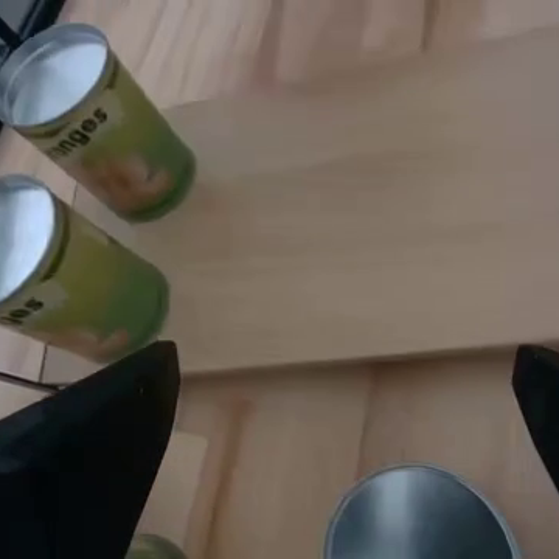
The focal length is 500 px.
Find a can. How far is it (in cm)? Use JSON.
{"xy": [67, 95], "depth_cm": 25.0}
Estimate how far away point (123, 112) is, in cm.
26.5
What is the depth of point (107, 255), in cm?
25.4
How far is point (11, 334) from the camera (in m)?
0.378
